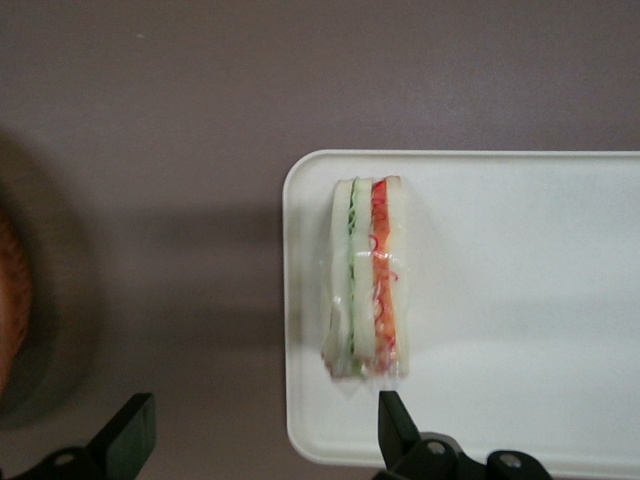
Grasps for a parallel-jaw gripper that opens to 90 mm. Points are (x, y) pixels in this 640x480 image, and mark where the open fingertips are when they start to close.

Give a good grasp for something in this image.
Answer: [[315, 270], [419, 279]]

